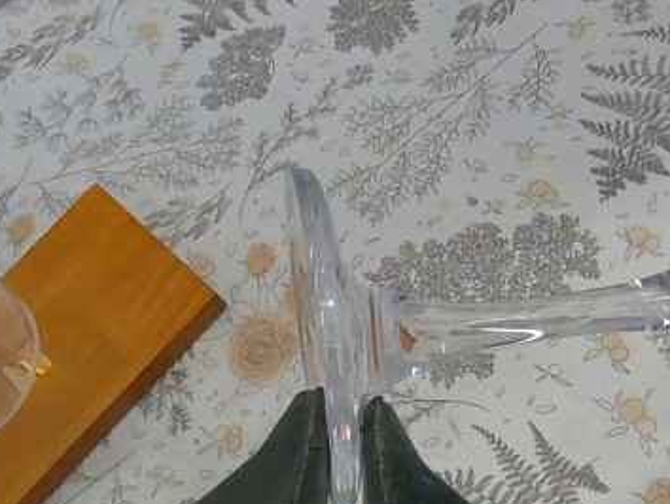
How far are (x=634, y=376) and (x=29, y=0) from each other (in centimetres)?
51.3

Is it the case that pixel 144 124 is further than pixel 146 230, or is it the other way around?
pixel 144 124

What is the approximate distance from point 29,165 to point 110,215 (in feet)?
0.336

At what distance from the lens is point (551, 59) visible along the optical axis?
450mm

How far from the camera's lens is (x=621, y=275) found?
38.4 cm

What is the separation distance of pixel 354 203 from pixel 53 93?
0.814 feet

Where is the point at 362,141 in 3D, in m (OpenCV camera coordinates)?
(0.017, -0.066, 0.459)

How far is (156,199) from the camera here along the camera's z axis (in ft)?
1.574

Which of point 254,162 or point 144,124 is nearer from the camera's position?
point 254,162

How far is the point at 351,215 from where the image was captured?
0.439 metres

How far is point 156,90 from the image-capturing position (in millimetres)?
520

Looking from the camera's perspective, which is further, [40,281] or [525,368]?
[40,281]

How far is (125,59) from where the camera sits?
1.768ft

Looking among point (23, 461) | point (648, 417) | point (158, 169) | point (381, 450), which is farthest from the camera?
point (158, 169)

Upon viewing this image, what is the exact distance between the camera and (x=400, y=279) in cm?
41.4

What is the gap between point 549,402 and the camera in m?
0.364

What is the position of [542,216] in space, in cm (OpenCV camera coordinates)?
(11.4, -1.9, 40.9)

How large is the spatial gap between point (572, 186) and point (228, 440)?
0.235 meters

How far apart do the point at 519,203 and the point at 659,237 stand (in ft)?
0.249

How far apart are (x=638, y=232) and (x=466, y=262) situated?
0.301 feet

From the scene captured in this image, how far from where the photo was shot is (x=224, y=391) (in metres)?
0.411

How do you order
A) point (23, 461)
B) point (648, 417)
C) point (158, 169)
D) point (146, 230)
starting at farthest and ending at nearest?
point (158, 169) → point (146, 230) → point (23, 461) → point (648, 417)

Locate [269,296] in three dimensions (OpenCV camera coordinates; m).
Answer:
(-0.037, 0.026, 0.430)
